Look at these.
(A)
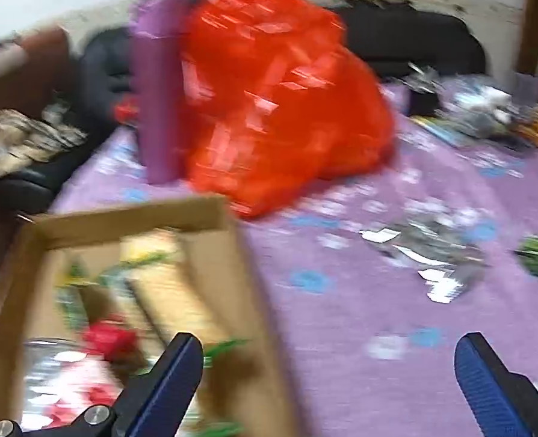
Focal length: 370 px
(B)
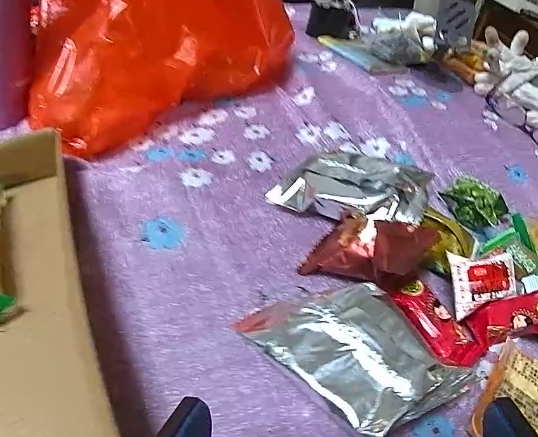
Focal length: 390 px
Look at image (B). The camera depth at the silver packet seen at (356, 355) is 16.2 cm.
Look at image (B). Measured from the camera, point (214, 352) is 18.1 cm away.
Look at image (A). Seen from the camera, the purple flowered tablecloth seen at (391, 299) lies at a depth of 28.0 cm.
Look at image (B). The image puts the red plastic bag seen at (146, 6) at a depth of 24.7 cm.
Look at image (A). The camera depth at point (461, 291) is 27.8 cm.
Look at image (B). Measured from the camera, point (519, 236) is 26.0 cm away.
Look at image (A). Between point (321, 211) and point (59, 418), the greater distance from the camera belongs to point (321, 211).
